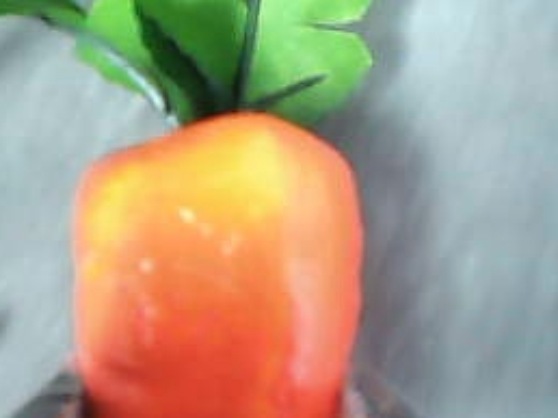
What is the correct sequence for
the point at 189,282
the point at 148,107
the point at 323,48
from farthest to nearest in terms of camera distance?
the point at 148,107 > the point at 323,48 > the point at 189,282

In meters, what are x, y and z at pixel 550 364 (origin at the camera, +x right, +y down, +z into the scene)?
(0.040, 0.023, 0.147)

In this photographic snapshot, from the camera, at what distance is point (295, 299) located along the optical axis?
11.3cm

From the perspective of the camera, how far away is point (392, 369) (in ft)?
0.487

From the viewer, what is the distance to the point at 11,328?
15.5 cm

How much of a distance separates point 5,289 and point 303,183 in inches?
2.55

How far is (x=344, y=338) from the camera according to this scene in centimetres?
11.9

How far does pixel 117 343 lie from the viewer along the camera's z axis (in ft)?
0.378

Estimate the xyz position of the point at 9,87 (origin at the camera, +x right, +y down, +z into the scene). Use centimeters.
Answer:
(-4.5, -2.0, 16.1)

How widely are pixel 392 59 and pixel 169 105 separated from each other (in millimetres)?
42

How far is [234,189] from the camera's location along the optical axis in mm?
113

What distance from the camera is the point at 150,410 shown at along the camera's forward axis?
4.47 inches

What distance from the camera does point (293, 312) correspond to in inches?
4.46

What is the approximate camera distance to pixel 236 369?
0.112m

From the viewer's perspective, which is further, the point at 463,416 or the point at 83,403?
the point at 463,416

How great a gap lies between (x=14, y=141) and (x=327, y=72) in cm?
5.7

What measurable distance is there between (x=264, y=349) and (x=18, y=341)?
0.059 metres

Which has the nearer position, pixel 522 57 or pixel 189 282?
pixel 189 282

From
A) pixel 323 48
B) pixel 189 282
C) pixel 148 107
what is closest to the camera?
pixel 189 282

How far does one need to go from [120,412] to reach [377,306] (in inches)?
1.94

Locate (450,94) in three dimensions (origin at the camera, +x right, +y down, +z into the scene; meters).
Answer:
(0.027, -0.018, 0.154)

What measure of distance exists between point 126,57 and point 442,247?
57 millimetres
